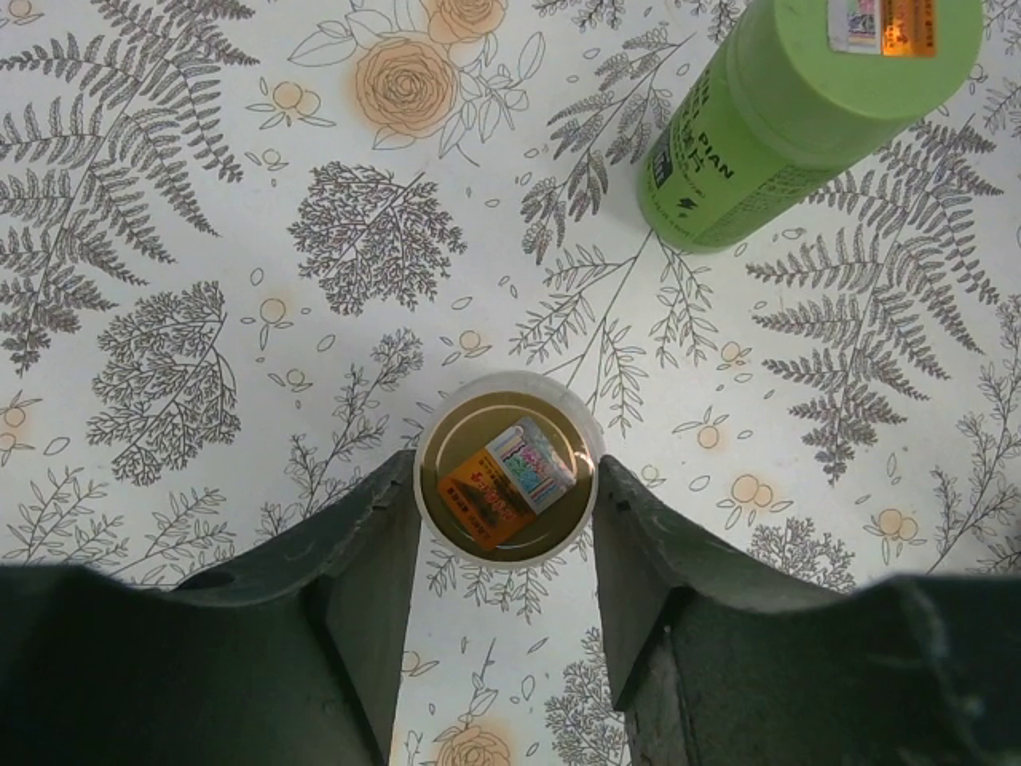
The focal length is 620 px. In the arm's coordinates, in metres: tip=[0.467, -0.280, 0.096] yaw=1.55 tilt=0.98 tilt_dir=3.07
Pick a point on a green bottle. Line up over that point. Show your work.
Green bottle: pixel (814, 83)
Going straight down, the gripper lands at: (504, 469)
Error right in the picture ≈ 0.064 m
Error up in the picture ≈ 0.084 m
Picture right, in the arm's axes = (cos(yaw), sin(yaw)) = (cos(1.55), sin(1.55)) = (0.021, 1.000)
Picture up, in the arm's axes = (-sin(yaw), cos(yaw)) = (-1.000, 0.021)
Move = error right × picture right + error up × picture up = 0.064 × (0.021, 1.000) + 0.084 × (-1.000, 0.021) = (-0.083, 0.066) m
New position = tip + move = (0.467, -0.280) + (-0.083, 0.066) = (0.384, -0.214) m
Distance to move = √((-0.083)² + 0.066²) = 0.106 m
Lined up to begin with (within 0.02 m)? 0.106 ≥ 0.02, so no
